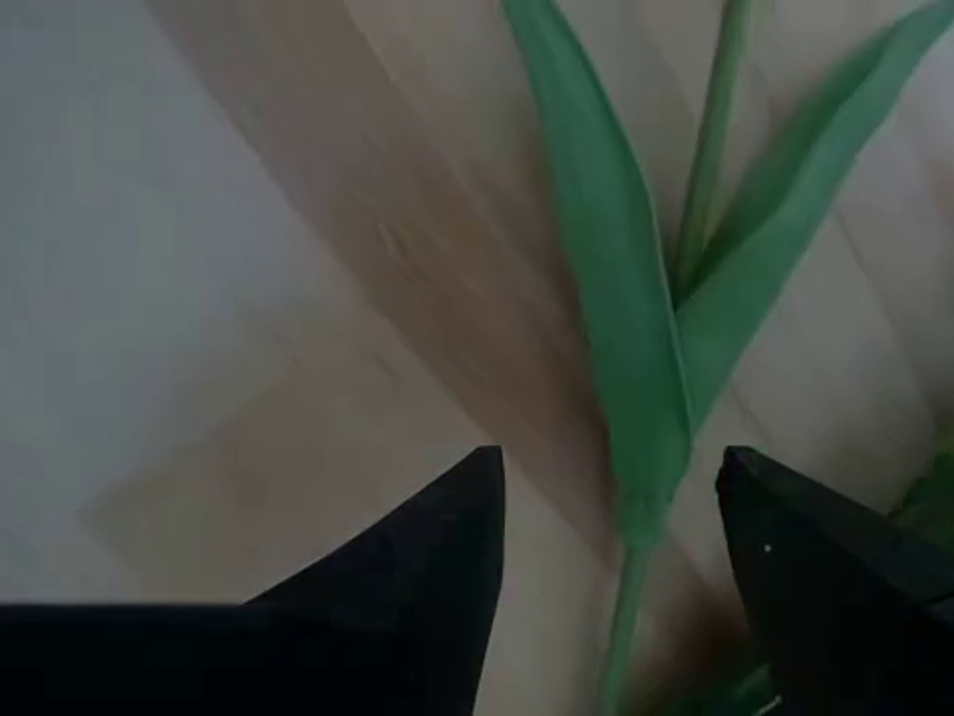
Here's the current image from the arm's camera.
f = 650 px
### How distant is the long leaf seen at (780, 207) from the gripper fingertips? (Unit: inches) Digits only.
2.3

